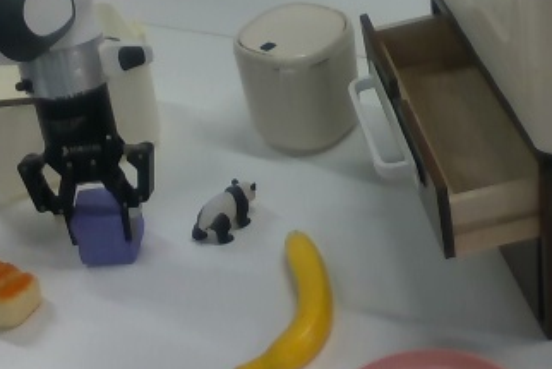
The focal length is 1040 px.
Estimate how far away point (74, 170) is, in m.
1.081
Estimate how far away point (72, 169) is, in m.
1.071
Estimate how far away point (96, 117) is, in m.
1.046
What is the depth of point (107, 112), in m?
1.061
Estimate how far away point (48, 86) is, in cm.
101.5
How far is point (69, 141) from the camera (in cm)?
104.1
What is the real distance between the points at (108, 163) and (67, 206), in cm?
7.0
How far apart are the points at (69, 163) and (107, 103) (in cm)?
7.4
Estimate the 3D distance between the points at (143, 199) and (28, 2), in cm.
26.3
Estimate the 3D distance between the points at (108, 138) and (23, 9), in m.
0.200
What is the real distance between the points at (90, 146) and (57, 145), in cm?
3.7
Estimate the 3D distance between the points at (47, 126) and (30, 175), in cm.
7.5
